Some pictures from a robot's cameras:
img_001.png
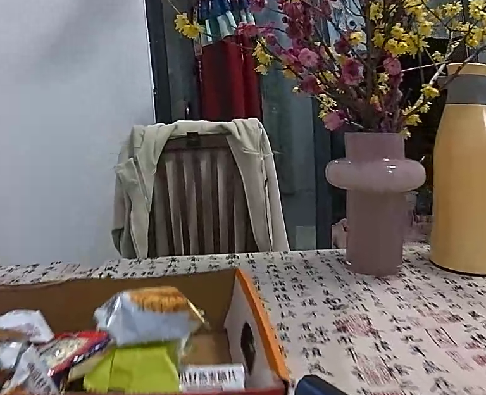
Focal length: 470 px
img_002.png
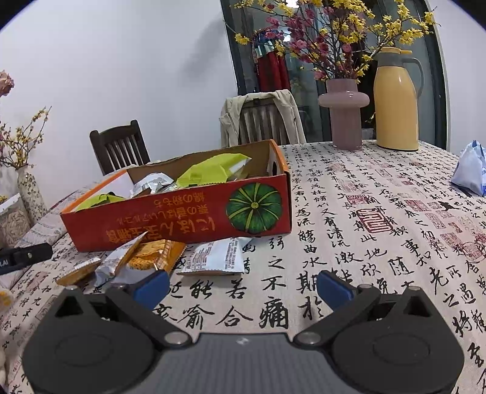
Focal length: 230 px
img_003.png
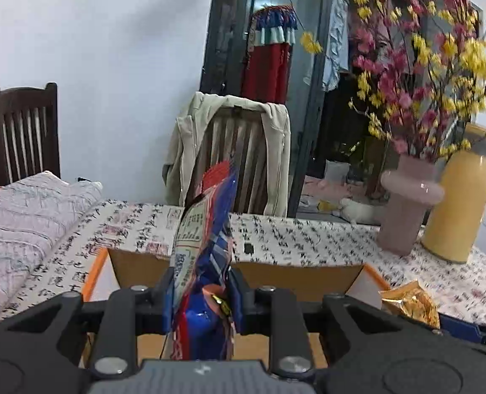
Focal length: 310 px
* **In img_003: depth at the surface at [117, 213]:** 1.8 ft
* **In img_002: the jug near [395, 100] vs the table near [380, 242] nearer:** The table
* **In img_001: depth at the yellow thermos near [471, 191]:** 2.1 ft
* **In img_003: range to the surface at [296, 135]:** 7.2 ft
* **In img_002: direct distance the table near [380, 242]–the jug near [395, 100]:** 1.7 ft
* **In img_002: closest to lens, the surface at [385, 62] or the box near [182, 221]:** The box near [182, 221]
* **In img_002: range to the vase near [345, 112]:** 1.7 ft
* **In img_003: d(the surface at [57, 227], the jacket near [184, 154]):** 3.1 ft
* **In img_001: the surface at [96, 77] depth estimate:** 6.4 ft
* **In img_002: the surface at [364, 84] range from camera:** 7.9 ft
